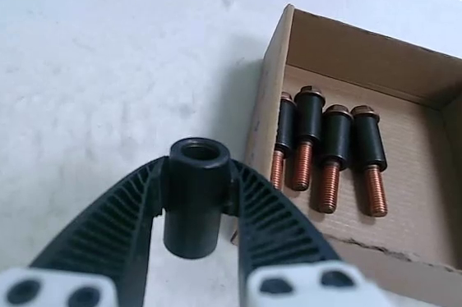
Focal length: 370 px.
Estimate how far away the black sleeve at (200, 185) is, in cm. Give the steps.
Actual span ≈ 4.4 cm
Edges: (200, 138), (200, 258)
Span in the image = 258 − 138 = 120 px
Depth = focal length × actual span ÷ span in the image = 370 × 4.4 ÷ 120 = 13.6 cm
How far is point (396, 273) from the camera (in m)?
0.176
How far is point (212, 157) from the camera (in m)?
0.138
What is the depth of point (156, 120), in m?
0.233
